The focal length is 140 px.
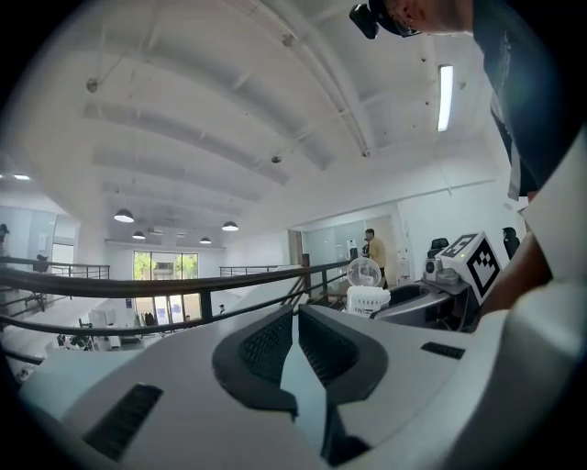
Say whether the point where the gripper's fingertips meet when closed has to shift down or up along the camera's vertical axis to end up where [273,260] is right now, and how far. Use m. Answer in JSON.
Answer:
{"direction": "down", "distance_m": 0.818}

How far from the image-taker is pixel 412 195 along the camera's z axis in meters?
2.338

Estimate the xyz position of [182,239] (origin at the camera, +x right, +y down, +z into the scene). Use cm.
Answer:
(-477.3, 14.7, 508.9)

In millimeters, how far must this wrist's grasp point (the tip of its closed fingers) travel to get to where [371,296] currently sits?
97

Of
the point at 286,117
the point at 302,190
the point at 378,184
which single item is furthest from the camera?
the point at 302,190

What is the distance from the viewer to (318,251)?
524.5 centimetres

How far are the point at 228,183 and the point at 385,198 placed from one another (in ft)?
14.790

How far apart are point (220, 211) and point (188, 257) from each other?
8.728 feet

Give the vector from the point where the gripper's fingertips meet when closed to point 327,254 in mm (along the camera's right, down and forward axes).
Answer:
(1292, 655, 4921)

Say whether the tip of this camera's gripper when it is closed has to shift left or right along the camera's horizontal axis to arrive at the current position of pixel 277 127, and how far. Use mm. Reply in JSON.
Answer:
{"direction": "left", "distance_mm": 316}

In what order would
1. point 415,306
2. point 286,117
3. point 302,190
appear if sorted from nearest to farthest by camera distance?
point 415,306, point 286,117, point 302,190

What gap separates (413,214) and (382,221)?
172.3cm

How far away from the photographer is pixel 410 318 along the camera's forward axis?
0.111 m

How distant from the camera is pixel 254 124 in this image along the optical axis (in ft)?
7.739

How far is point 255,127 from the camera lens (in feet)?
7.974

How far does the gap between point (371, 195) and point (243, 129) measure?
3.221 m

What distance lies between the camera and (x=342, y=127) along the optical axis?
2.345m

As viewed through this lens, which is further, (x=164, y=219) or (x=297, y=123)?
(x=164, y=219)

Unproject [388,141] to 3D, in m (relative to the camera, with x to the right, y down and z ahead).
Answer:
(2.294, -2.262, 2.556)

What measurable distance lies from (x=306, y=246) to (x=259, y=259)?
6.424 ft

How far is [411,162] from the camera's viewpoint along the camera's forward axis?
232.9 centimetres

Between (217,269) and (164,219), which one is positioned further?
(217,269)

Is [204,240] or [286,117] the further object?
[204,240]

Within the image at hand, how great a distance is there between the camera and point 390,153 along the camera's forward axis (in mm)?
2620

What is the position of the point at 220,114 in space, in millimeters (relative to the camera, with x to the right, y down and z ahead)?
(-1406, -2366, 1989)

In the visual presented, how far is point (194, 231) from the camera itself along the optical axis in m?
5.485

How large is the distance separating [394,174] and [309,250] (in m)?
3.869
